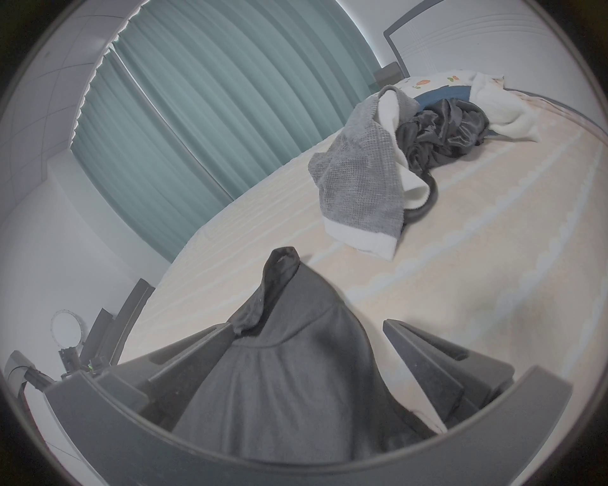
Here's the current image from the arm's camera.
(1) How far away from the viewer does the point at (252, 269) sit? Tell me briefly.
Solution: 29.2 centimetres.
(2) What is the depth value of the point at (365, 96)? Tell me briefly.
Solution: Around 101.8 centimetres.
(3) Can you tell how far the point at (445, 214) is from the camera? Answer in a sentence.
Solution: I'd estimate 14.6 centimetres.
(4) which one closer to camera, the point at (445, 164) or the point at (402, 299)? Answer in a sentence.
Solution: It looks like the point at (402, 299) is nearer.
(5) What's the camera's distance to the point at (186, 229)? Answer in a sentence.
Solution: I'd estimate 173.7 centimetres.
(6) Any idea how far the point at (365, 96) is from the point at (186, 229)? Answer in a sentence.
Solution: I get 230.0 centimetres.
